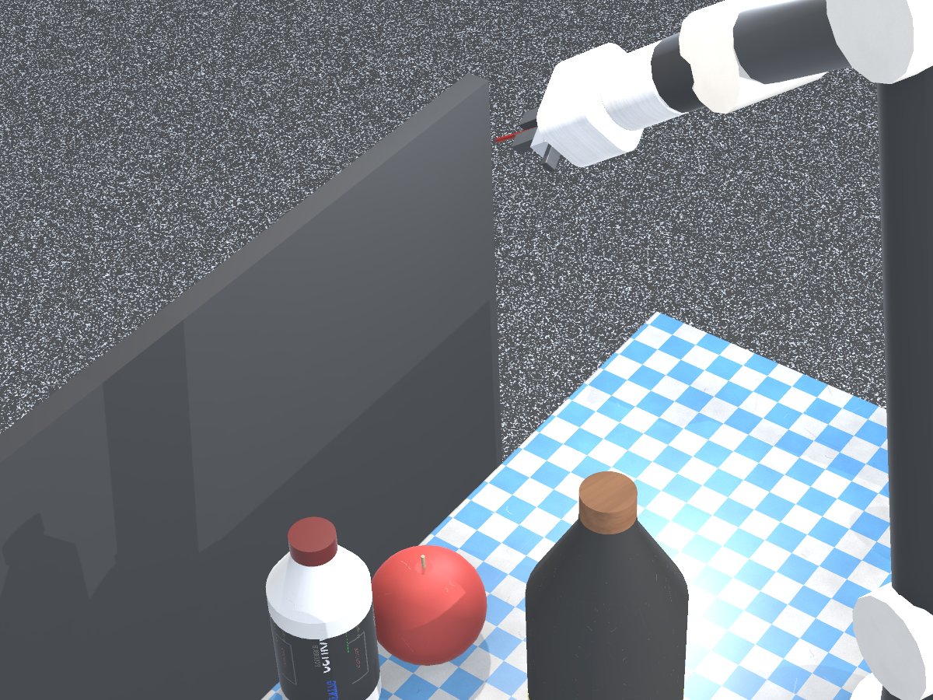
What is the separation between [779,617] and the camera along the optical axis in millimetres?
1362

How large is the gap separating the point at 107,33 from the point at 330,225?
7.490ft

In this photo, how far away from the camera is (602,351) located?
9.631 feet

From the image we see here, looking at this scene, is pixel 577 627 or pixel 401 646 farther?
pixel 401 646

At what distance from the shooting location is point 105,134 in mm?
3409

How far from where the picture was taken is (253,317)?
4.776 feet

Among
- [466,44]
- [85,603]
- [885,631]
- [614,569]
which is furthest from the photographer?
[466,44]

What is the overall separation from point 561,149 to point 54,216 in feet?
6.47

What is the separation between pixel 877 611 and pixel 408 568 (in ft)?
1.02

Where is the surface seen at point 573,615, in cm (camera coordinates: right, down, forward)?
(5.6, 13.9, 104.1)

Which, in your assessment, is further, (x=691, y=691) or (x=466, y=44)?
(x=466, y=44)

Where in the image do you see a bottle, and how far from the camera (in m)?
(323,618), 1.237 m

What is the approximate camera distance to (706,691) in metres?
1.31

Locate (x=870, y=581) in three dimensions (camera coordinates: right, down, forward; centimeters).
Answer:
(28.0, 16.0, 138.3)

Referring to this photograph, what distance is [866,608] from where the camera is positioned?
1.19 metres

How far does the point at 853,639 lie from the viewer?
4.410ft

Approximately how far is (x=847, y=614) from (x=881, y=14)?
20.74 inches

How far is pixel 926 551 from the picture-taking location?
113.7cm
